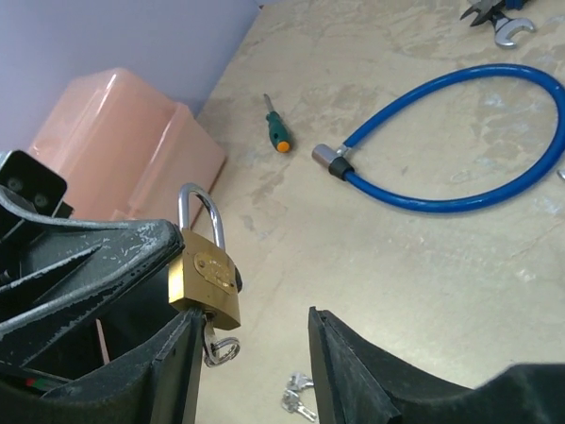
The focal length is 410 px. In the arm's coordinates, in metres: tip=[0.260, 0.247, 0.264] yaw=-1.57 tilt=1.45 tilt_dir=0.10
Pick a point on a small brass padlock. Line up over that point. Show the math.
Small brass padlock: pixel (204, 288)
Where the gripper would land: (464, 411)
Error right in the picture ≈ -0.018 m
Error up in the picture ≈ 0.008 m
Picture right, in the arm's axes = (cos(yaw), sin(yaw)) = (cos(-1.57), sin(-1.57)) = (0.001, -1.000)
Picture up, in the arm's axes = (-sin(yaw), cos(yaw)) = (1.000, 0.001)
Move = error right × picture right + error up × picture up = -0.018 × (0.001, -1.000) + 0.008 × (1.000, 0.001) = (0.008, 0.018) m
New position = tip + move = (0.260, 0.247) + (0.008, 0.018) = (0.268, 0.265) m
Length of the move = √(0.008² + 0.018²) = 0.01970 m
Lined up already (within 0.02 m)? 0.01970 < 0.02, so yes
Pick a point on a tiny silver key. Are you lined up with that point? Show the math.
Tiny silver key: pixel (290, 401)
Where the gripper would land: (464, 411)
Error right in the picture ≈ -0.158 m
Error up in the picture ≈ 0.027 m
Picture right, in the arm's axes = (cos(yaw), sin(yaw)) = (cos(-1.57), sin(-1.57)) = (0.001, -1.000)
Picture up, in the arm's axes = (-sin(yaw), cos(yaw)) = (1.000, 0.001)
Move = error right × picture right + error up × picture up = -0.158 × (0.001, -1.000) + 0.027 × (1.000, 0.001) = (0.027, 0.158) m
New position = tip + move = (0.260, 0.247) + (0.027, 0.158) = (0.287, 0.405) m
Length of the move = √(0.027² + 0.158²) = 0.160 m
Lined up (within 0.02 m)? 0.160 ≥ 0.02, so no
